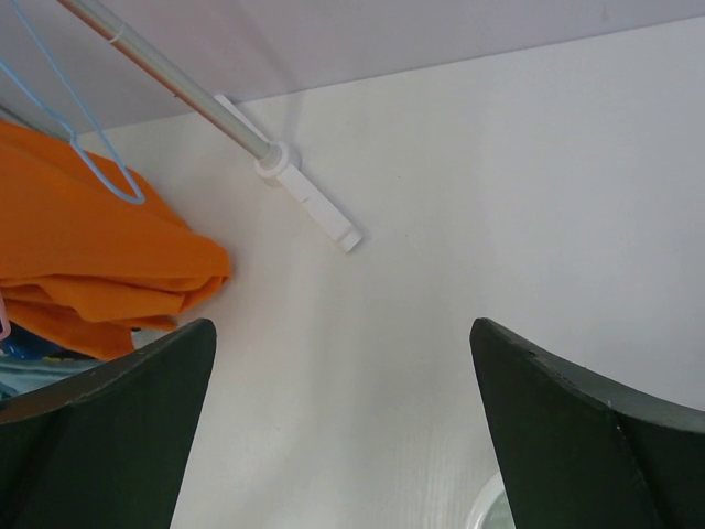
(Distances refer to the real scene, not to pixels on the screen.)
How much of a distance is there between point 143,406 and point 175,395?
0.018 m

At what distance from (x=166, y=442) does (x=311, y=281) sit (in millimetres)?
400

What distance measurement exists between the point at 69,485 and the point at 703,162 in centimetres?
51.8

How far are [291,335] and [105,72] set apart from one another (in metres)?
0.517

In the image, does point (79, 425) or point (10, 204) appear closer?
point (79, 425)

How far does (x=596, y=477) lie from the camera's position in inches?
2.94

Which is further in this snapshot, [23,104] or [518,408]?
[23,104]

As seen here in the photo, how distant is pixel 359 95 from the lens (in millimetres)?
592

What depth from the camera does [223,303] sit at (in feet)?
1.785

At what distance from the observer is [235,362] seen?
1.658 feet

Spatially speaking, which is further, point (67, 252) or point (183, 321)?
point (183, 321)

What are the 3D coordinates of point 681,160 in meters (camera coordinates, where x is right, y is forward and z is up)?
(0.315, 0.408, 0.103)

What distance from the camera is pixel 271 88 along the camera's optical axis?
644 millimetres

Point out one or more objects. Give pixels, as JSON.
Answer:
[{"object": "empty blue hanger", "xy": [75, 138]}]

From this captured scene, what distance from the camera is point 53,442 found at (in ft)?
0.221

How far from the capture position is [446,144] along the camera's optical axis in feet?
1.675

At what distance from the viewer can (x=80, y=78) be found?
0.677 m

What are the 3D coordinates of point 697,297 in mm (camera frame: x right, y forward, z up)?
(294, 363, -24)
